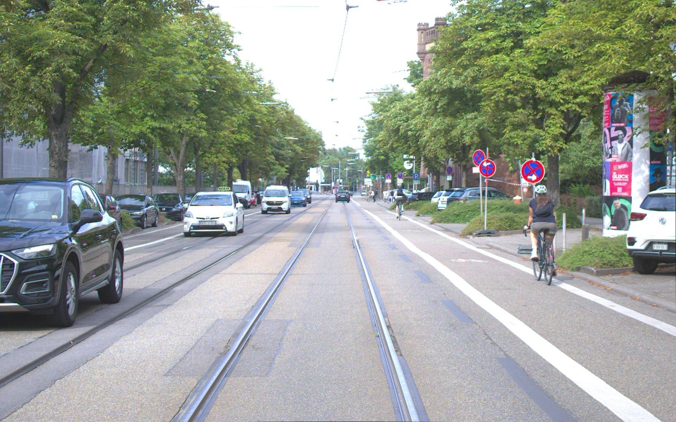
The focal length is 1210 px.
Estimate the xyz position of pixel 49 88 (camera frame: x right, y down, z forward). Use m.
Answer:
(-7.81, -3.22, 32.86)

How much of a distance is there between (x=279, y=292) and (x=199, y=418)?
9.90m

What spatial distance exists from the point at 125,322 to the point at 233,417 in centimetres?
665

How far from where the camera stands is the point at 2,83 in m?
32.9

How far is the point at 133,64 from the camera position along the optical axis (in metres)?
40.3

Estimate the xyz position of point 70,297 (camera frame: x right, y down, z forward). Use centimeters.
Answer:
(-289, 99, 1314)

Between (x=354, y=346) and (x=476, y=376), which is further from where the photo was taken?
(x=354, y=346)

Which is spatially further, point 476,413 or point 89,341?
point 89,341

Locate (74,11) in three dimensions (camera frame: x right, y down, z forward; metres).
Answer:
(-7.48, -5.56, 34.58)

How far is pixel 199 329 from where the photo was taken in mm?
12922

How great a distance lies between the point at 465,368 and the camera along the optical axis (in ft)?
34.0

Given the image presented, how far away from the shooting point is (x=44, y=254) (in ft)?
42.4

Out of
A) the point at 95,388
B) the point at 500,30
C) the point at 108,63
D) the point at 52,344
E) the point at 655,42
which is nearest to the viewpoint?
the point at 95,388

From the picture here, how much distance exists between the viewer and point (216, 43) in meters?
66.5

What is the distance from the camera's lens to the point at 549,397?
29.6 ft

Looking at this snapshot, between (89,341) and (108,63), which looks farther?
(108,63)

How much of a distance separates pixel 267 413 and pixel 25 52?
89.2 ft

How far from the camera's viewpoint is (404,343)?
12.0 meters

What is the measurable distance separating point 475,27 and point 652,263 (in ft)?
76.0

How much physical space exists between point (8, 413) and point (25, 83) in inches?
1053

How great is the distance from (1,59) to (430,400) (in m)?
26.9

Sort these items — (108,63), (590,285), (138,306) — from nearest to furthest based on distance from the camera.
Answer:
(138,306), (590,285), (108,63)

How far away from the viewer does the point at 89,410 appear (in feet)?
27.0
